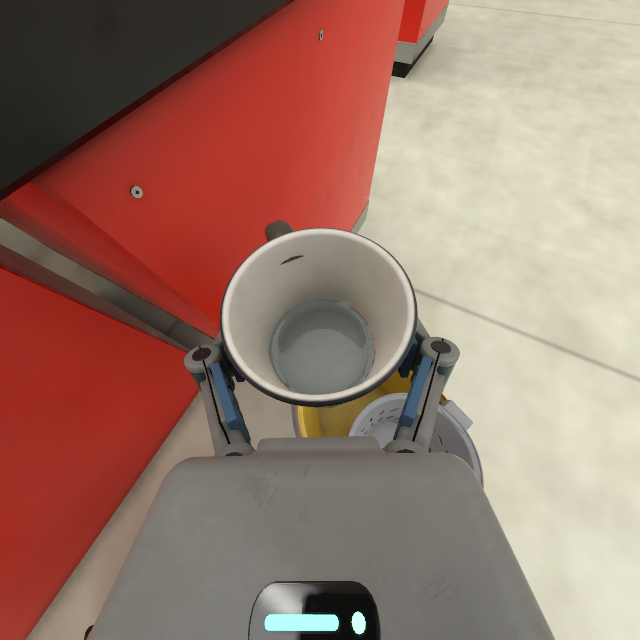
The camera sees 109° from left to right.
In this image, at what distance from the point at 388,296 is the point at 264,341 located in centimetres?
7.7

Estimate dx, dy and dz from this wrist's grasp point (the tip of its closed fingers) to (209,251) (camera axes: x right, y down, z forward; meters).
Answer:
(-0.124, -0.076, 0.115)

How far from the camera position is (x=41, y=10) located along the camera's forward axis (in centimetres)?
9.3

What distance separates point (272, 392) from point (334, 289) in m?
0.09

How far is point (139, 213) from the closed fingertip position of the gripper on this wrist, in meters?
0.17

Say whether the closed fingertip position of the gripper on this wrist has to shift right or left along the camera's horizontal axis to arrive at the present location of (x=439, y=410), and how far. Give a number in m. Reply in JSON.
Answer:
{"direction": "right", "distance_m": 0.214}

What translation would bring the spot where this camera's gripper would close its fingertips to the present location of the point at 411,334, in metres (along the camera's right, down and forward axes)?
(0.034, 0.006, -0.053)

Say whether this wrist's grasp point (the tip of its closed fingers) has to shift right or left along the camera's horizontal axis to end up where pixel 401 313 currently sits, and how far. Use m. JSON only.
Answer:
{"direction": "right", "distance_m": 0.034}

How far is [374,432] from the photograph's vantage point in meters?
0.51

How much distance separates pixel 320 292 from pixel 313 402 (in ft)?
0.30

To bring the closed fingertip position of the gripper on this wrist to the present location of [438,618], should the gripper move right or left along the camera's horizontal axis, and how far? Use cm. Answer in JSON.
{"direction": "right", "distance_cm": 1.7}

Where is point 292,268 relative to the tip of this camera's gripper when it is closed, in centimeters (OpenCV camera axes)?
(-1.6, -2.8, -1.2)

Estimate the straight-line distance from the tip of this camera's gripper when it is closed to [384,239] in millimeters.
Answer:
897

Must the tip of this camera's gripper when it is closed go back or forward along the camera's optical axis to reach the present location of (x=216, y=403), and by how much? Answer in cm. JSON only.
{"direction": "back", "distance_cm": 5.7}

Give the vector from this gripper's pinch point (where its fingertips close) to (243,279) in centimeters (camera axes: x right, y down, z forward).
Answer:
(-3.5, -1.7, -3.5)

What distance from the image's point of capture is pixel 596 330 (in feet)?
2.44

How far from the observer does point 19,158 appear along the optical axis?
0.10 m

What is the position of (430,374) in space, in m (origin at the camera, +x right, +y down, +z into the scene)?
(0.042, 0.021, 0.085)

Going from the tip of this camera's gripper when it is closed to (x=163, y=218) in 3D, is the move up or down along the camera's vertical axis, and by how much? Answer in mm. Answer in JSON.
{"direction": "up", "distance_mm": 86}

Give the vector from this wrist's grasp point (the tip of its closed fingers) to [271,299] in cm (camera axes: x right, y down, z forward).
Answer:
(-2.9, -1.1, -0.4)
